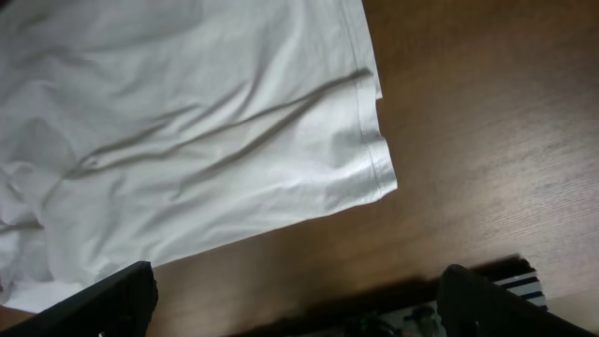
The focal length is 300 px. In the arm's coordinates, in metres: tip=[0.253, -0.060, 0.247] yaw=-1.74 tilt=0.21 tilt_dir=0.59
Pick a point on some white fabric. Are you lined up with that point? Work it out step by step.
White fabric: at (190, 136)
Going straight down, the gripper lands at: (332, 136)
Error right in the picture ≈ -0.171 m
Error up in the picture ≈ -0.006 m
Picture right, in the arm's axes = (cos(yaw), sin(yaw)) = (cos(-1.74), sin(-1.74)) = (-0.168, -0.986)
Picture up, in the arm's axes = (-sin(yaw), cos(yaw)) = (0.986, -0.168)
Move = error right · picture right + error up · picture up = -0.171 · (-0.168, -0.986) + (-0.006) · (0.986, -0.168) = (0.023, 0.170) m
New position = tip + move = (0.253, -0.060) + (0.023, 0.170) = (0.276, 0.110) m
Distance to move = √(0.023² + 0.170²) = 0.172 m
Lined up (within 0.02 m)? 0.172 ≥ 0.02, so no
